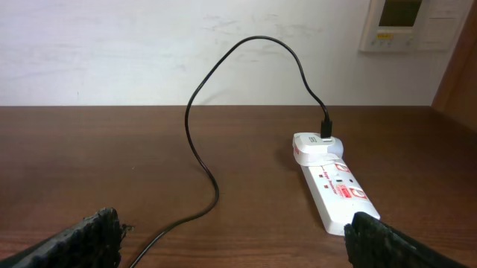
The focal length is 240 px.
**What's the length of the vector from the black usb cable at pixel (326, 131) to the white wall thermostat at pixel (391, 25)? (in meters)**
0.359 metres

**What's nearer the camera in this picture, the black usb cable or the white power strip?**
the white power strip

